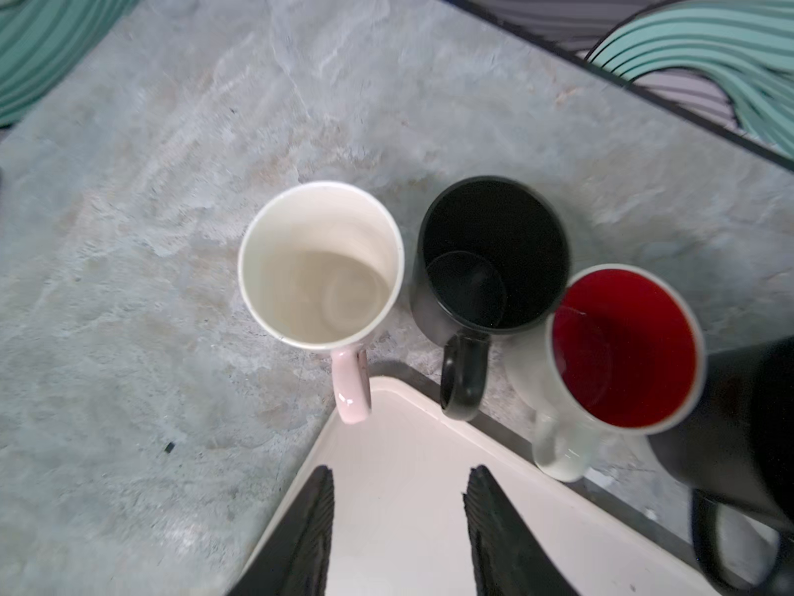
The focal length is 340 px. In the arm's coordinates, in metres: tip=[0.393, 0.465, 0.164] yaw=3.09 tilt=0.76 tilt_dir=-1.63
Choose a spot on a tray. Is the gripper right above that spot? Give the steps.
Tray: pixel (404, 465)
Spot straight below the gripper: (392, 433)
Gap right in the picture: about 0.008 m
Gap up in the picture: about -0.019 m
Picture right, in the arm's axes = (cos(yaw), sin(yaw)) = (cos(3.09), sin(3.09)) = (-0.999, 0.052)
Picture up, in the arm's axes = (-sin(yaw), cos(yaw)) = (-0.052, -0.999)
Move = gap right * picture right + gap up * picture up = 0.008 * (-0.999, 0.052) + (-0.019) * (-0.052, -0.999) = (-0.007, 0.019) m
New position = tip + move = (0.393, 0.465) + (-0.007, 0.019) = (0.386, 0.484) m
Distance to move = sqrt((-0.007)^2 + 0.019^2) = 0.02025 m
Lined up (within 0.02 m)? 0.02025 >= 0.02, so no
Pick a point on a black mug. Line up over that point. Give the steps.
Black mug: pixel (491, 259)
Spot straight below the gripper: (392, 433)
Gap right in the picture: about 0.076 m
Gap up in the picture: about 0.119 m
Picture right, in the arm's axes = (cos(yaw), sin(yaw)) = (cos(3.09), sin(3.09)) = (-0.999, 0.052)
Picture up, in the arm's axes = (-sin(yaw), cos(yaw)) = (-0.052, -0.999)
Move = gap right * picture right + gap up * picture up = 0.076 * (-0.999, 0.052) + 0.119 * (-0.052, -0.999) = (-0.082, -0.115) m
New position = tip + move = (0.393, 0.465) + (-0.082, -0.115) = (0.311, 0.350) m
Distance to move = sqrt((-0.082)^2 + (-0.115)^2) = 0.141 m
Lined up to begin with (within 0.02 m)? 0.141 >= 0.02, so no
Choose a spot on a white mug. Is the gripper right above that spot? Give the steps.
White mug: pixel (625, 345)
Spot straight below the gripper: (392, 433)
Gap right in the picture: about 0.160 m
Gap up in the picture: about 0.054 m
Picture right, in the arm's axes = (cos(yaw), sin(yaw)) = (cos(3.09), sin(3.09)) = (-0.999, 0.052)
Picture up, in the arm's axes = (-sin(yaw), cos(yaw)) = (-0.052, -0.999)
Move = gap right * picture right + gap up * picture up = 0.160 * (-0.999, 0.052) + 0.054 * (-0.052, -0.999) = (-0.163, -0.046) m
New position = tip + move = (0.393, 0.465) + (-0.163, -0.046) = (0.230, 0.419) m
Distance to move = sqrt((-0.163)^2 + (-0.046)^2) = 0.169 m
Lined up (within 0.02 m)? 0.169 >= 0.02, so no
